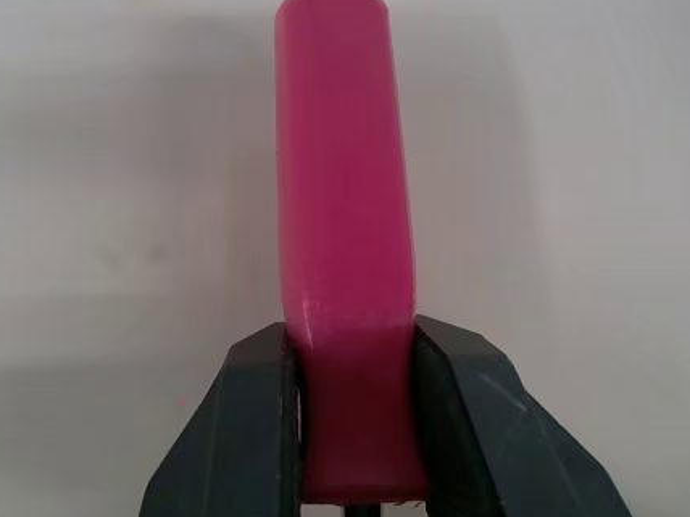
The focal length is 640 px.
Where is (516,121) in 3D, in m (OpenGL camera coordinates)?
(0.036, 0.029, -0.138)

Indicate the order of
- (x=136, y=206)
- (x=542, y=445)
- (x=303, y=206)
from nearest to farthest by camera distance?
(x=542, y=445) < (x=303, y=206) < (x=136, y=206)

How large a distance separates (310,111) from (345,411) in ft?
0.155

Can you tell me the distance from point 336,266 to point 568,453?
3.8cm

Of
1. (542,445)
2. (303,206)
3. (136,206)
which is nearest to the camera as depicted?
(542,445)

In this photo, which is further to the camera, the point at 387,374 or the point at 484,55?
the point at 484,55

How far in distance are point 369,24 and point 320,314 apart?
0.054m

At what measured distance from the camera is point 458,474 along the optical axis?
0.068 metres

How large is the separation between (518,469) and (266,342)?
3.7 centimetres

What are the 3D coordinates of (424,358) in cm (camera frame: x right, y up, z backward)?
(1.0, -1.3, -8.3)

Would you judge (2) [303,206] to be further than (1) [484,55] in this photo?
No

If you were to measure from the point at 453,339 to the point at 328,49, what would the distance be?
53 mm

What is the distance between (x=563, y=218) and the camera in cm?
13.1

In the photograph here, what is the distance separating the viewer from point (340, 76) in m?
0.104

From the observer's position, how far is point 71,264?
11.5 cm

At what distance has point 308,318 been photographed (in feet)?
0.283

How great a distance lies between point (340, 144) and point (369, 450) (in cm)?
4.6

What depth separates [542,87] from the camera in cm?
14.3

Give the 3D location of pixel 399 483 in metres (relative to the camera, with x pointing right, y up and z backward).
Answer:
(0.007, -0.028, -0.079)

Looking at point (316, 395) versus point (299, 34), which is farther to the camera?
point (299, 34)

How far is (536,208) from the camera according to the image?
0.130m

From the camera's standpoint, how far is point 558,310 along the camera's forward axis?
0.122 m

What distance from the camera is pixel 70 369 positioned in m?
0.106
